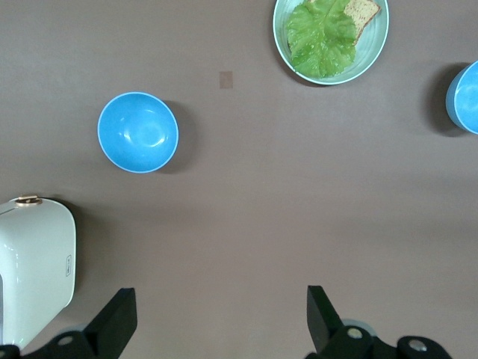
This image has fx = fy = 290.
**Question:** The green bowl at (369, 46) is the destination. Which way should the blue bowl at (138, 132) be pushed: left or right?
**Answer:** right

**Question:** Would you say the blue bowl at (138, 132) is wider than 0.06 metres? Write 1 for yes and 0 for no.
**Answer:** 1

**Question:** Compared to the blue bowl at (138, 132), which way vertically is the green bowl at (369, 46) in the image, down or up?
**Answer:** up

